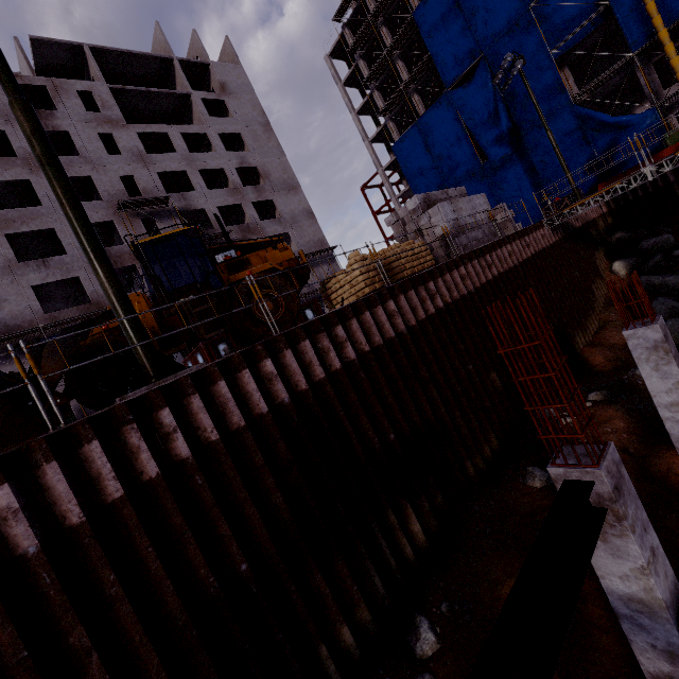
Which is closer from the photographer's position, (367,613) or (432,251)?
(367,613)

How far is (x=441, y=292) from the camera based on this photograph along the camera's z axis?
10.7 meters

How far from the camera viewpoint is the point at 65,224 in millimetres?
25922

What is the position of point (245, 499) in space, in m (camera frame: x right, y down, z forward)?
(-1.61, 2.74, 5.82)

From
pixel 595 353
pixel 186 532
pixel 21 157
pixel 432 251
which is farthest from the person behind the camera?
pixel 21 157

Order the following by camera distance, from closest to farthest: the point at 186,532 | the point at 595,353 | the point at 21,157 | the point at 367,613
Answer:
1. the point at 186,532
2. the point at 367,613
3. the point at 595,353
4. the point at 21,157

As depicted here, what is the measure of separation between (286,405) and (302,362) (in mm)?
1042

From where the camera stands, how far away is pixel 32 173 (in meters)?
25.5

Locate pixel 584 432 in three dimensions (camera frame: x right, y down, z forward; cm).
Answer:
(285, 108, 395)

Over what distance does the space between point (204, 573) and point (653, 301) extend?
66.6ft

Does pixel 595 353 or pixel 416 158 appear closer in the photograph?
pixel 595 353

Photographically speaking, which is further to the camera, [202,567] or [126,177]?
[126,177]

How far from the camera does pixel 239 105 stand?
38312mm

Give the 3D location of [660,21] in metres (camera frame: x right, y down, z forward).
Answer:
(21.12, -20.91, 22.34)

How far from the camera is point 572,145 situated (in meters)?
28.2

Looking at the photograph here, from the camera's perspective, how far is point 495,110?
30953 mm

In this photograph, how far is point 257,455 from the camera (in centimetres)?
612

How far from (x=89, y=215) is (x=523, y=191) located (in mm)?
37689

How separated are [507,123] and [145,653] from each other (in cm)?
3948

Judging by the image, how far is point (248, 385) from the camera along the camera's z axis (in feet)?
20.9

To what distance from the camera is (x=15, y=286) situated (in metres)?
23.3

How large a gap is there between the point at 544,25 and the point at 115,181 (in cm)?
3725

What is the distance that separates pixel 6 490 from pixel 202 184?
34.9 meters
